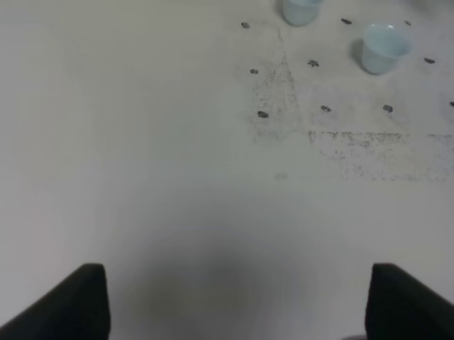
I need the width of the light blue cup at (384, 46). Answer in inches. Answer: 2.2
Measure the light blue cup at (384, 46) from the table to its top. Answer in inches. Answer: 1.4
